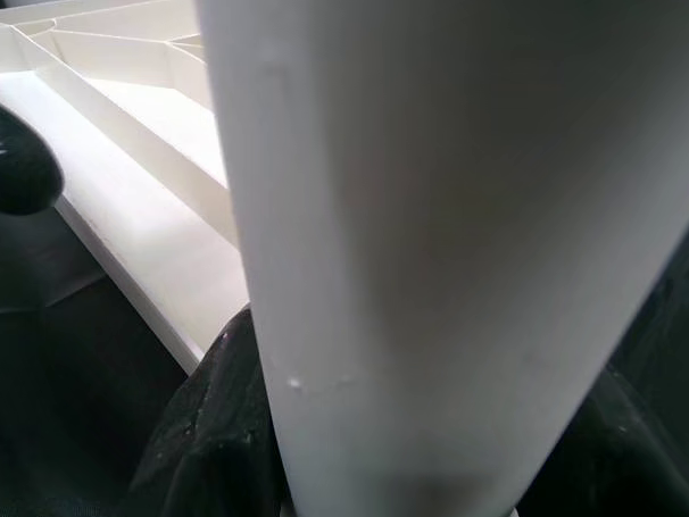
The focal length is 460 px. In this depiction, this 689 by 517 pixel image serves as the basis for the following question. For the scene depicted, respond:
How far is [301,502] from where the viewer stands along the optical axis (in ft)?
0.210

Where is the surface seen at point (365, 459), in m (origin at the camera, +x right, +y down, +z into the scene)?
(0.003, 0.025, 0.057)

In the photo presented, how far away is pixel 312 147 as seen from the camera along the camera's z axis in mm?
51

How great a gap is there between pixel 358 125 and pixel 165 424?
45 mm

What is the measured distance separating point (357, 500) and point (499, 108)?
0.050 meters

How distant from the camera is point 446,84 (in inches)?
1.76

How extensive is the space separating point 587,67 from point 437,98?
0.54 inches

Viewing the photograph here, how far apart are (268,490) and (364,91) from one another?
5.0cm

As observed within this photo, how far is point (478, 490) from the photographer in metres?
0.057

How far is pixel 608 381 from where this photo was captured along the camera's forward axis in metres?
0.060

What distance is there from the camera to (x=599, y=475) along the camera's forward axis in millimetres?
56

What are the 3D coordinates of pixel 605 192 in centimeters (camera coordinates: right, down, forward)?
(2.7, -0.7, 4.8)

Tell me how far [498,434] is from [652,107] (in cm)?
3.8

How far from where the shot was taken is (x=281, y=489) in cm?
6.3

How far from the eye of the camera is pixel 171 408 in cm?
6.2

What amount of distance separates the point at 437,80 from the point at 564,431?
4.5 cm

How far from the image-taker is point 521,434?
5.5cm

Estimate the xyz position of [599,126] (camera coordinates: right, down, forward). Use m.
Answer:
(0.025, -0.013, 0.045)
